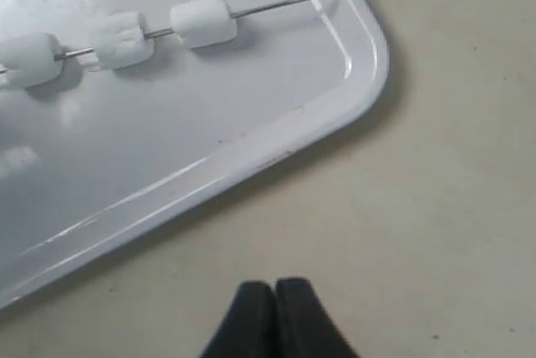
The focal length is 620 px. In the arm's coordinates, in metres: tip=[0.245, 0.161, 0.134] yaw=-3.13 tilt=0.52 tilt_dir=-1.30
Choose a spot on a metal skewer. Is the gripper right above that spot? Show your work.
Metal skewer: pixel (162, 33)
Spot straight below the gripper: (317, 286)
Error right in the picture ≈ -0.075 m
Error up in the picture ≈ 0.118 m
Picture right, in the arm's axes = (cos(yaw), sin(yaw)) = (cos(-3.13), sin(-3.13)) = (-1.000, -0.012)
Picture up, in the arm's axes = (-sin(yaw), cos(yaw)) = (0.012, -1.000)
Move = error right × picture right + error up × picture up = -0.075 × (-1.000, -0.012) + 0.118 × (0.012, -1.000) = (0.076, -0.117) m
Target = tip + move = (0.245, 0.161) + (0.076, -0.117) = (0.321, 0.044) m
Distance to move = √(0.076² + (-0.117)²) = 0.140 m
Lined up (within 0.02 m)? 0.140 ≥ 0.02, so no
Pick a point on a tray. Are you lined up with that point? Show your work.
Tray: pixel (5, 189)
Spot straight below the gripper: (317, 286)
Error right in the picture ≈ -0.152 m
Error up in the picture ≈ 0.044 m
Picture right, in the arm's axes = (cos(yaw), sin(yaw)) = (cos(-3.13), sin(-3.13)) = (-1.000, -0.012)
Picture up, in the arm's axes = (-sin(yaw), cos(yaw)) = (0.012, -1.000)
Move = error right × picture right + error up × picture up = -0.152 × (-1.000, -0.012) + 0.044 × (0.012, -1.000) = (0.153, -0.042) m
Target = tip + move = (0.245, 0.161) + (0.153, -0.042) = (0.398, 0.119) m
Distance to move = √(0.153² + (-0.042)²) = 0.159 m
Lined up (within 0.02 m)? 0.159 ≥ 0.02, so no
